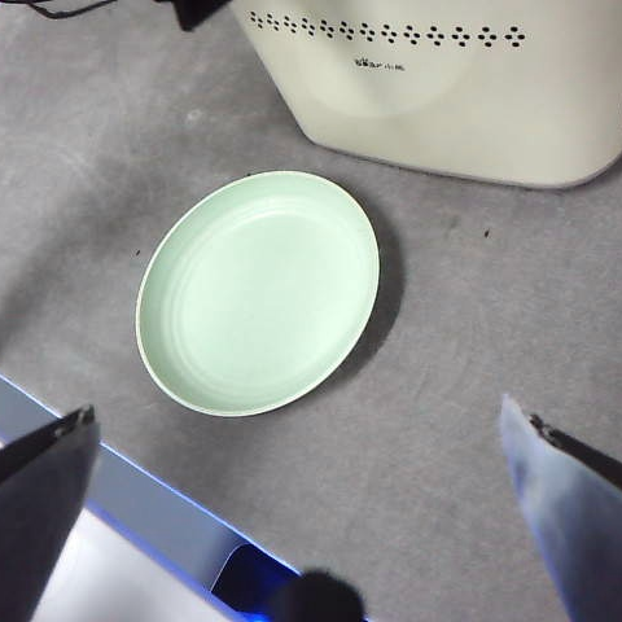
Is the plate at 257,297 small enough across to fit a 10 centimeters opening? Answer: No.
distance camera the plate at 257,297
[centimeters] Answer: Roughly 44.9 centimeters.
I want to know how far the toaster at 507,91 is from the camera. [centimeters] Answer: Roughly 31.4 centimeters.
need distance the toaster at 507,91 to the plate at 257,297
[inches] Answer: Roughly 8.9 inches.
